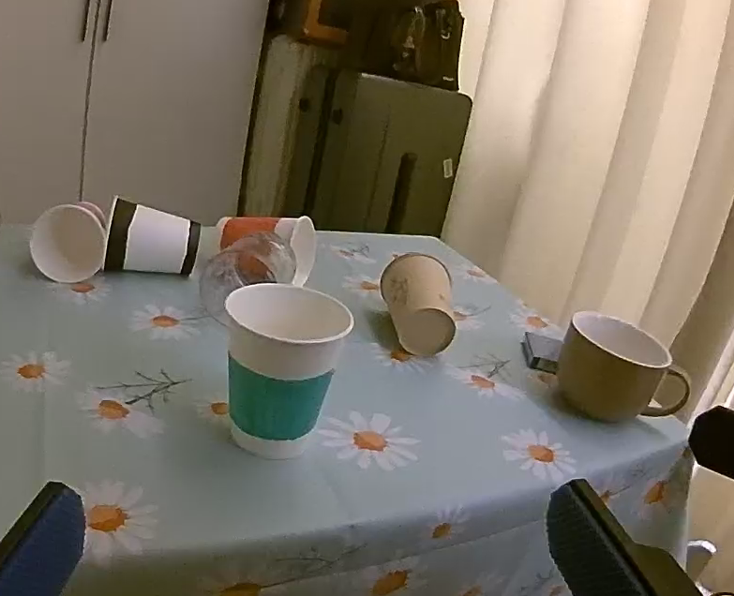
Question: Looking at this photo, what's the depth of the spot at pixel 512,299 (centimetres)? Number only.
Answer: 70.4

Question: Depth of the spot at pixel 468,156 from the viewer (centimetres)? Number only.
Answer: 146.3

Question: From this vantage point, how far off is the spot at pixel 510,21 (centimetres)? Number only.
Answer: 129.9

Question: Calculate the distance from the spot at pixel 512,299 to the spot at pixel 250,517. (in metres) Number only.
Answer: 0.490

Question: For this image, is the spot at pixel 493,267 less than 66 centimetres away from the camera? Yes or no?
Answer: No.

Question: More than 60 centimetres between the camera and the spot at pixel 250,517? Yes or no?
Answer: No.

